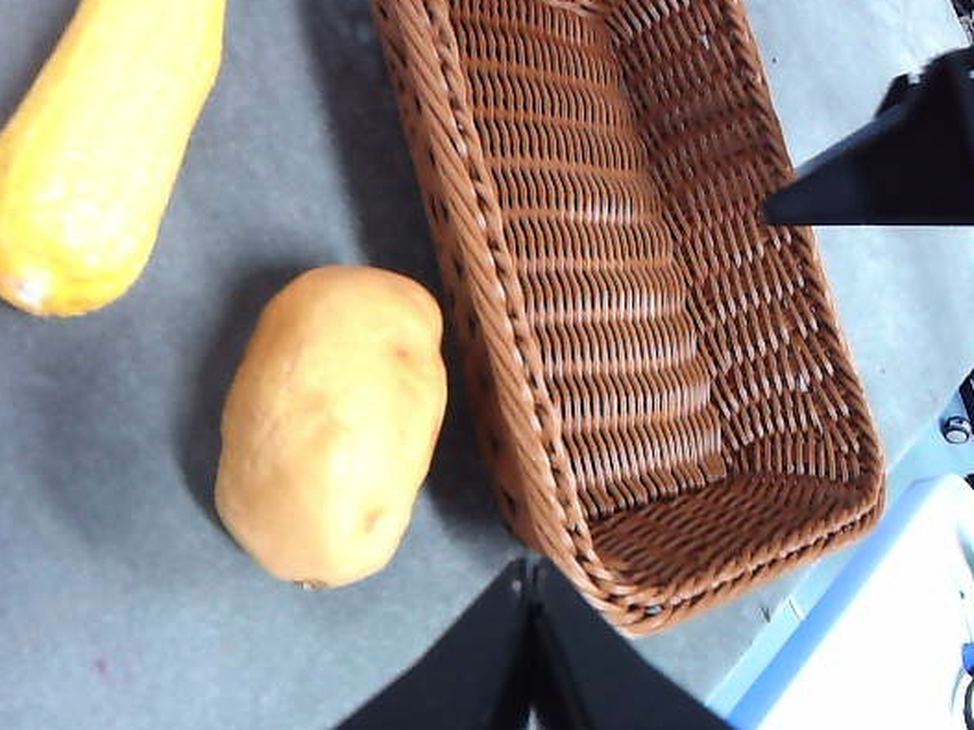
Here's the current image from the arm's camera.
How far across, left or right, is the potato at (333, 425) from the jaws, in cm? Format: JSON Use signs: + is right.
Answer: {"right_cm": -5.0}
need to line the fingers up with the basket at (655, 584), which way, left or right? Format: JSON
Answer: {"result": "right"}
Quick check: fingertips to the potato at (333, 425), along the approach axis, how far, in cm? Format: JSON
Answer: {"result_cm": 8.6}
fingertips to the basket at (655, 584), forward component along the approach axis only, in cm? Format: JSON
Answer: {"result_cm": 11.1}
